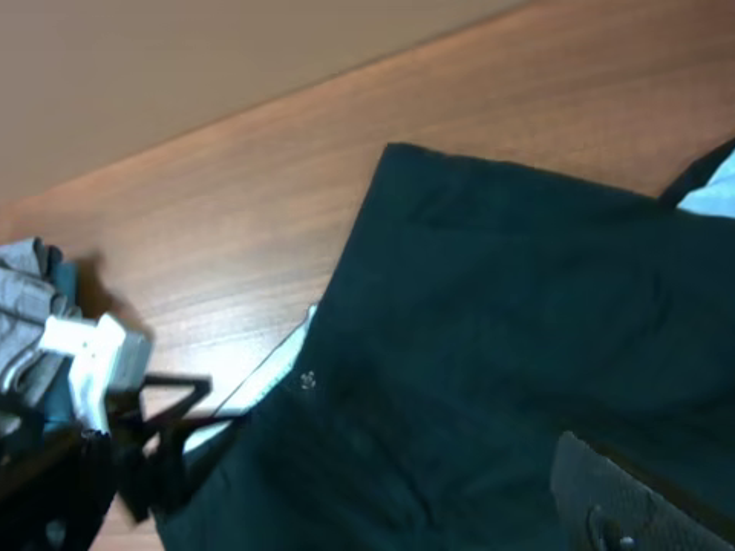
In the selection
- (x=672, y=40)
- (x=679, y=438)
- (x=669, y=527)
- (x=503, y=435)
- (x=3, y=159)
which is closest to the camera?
(x=669, y=527)

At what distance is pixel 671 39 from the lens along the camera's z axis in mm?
423

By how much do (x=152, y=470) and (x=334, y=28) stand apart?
423mm

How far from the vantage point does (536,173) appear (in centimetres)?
42.2

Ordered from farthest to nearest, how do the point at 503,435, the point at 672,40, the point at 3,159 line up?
the point at 3,159 → the point at 672,40 → the point at 503,435

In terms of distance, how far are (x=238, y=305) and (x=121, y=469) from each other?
9.58 inches

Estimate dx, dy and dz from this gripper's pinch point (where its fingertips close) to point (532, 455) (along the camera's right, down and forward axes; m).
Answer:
(0.124, 0.094, 0.268)

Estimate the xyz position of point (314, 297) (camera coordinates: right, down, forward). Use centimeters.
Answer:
(-5.2, 2.2, 48.1)

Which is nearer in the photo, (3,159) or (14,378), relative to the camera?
(14,378)

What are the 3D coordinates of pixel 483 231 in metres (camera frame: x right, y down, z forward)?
(0.096, -0.037, 0.423)

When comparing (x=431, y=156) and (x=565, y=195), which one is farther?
(x=431, y=156)

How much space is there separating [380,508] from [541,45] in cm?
42.8

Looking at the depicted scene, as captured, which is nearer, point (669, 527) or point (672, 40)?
point (669, 527)

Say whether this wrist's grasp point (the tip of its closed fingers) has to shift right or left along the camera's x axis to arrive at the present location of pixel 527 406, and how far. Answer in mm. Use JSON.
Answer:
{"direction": "right", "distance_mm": 124}

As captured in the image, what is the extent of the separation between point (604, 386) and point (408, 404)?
144 mm

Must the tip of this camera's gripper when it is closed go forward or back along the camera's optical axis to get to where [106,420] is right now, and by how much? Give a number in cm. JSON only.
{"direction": "forward", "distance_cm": 21.2}

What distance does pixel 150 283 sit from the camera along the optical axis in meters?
0.572

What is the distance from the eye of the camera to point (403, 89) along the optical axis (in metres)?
0.510

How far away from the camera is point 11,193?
2.351 feet

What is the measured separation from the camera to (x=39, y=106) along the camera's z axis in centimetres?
54.6

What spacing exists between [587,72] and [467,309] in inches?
9.23

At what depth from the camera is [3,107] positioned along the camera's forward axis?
0.543 metres

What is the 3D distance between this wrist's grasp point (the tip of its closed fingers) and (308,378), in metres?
0.352

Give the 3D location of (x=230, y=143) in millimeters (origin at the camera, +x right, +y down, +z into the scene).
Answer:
(-165, -159, 586)

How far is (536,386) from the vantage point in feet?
1.232

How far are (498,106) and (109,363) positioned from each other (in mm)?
389

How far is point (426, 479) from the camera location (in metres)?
0.384
